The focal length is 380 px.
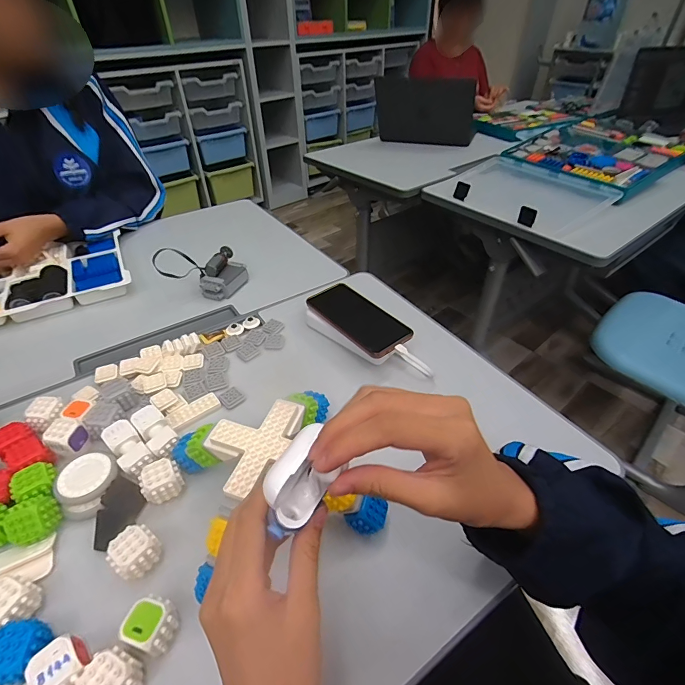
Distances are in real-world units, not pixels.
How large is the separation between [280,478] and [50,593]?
11.36 inches

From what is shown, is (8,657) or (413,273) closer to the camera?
(8,657)

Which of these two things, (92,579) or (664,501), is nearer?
(92,579)

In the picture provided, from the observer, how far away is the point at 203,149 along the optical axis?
2120 millimetres

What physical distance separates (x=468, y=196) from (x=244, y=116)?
173.0 cm

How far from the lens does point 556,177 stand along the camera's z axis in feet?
3.354

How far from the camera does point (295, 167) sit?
2496 mm

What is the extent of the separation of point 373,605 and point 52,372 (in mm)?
592

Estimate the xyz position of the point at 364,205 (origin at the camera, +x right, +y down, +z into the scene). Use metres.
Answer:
(0.074, -0.451, 1.263)

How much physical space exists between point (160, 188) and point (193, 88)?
4.510ft

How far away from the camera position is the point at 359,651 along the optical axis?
311mm

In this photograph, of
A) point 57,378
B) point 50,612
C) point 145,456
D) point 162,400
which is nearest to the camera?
point 50,612

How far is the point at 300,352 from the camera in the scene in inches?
22.19

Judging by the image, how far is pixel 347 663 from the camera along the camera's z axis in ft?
1.002

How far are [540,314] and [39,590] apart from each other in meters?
1.631

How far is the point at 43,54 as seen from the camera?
72.3cm

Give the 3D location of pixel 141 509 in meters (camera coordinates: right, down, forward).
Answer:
(-0.202, 0.168, 0.386)

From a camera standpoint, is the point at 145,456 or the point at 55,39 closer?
the point at 145,456

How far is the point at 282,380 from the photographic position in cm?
52.9

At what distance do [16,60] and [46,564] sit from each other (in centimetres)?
84.8

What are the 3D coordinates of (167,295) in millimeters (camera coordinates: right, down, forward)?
(-321, -86, 707)

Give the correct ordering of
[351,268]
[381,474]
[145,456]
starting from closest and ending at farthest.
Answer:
[381,474], [145,456], [351,268]

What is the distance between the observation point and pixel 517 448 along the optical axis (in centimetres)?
31.8
